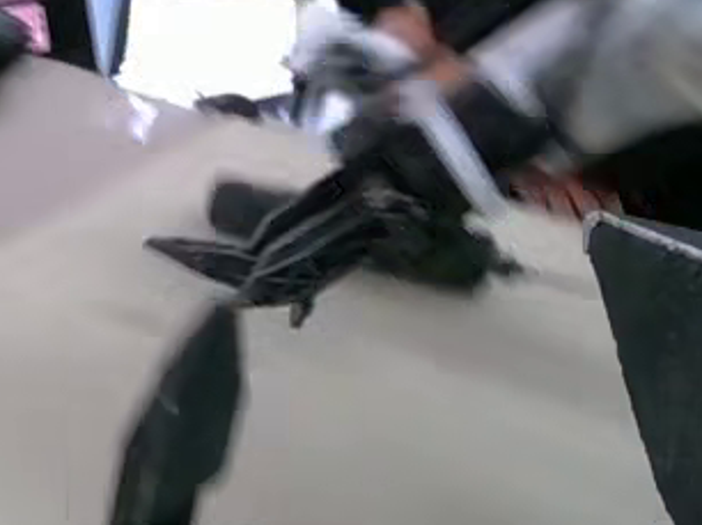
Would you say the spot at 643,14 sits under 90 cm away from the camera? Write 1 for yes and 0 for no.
1
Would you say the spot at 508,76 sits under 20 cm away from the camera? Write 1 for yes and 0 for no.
0
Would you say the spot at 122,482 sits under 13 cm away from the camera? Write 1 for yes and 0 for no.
0
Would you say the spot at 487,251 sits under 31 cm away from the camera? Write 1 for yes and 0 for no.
0
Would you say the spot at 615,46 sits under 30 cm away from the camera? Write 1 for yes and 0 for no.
0
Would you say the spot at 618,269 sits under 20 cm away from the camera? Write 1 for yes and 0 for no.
1
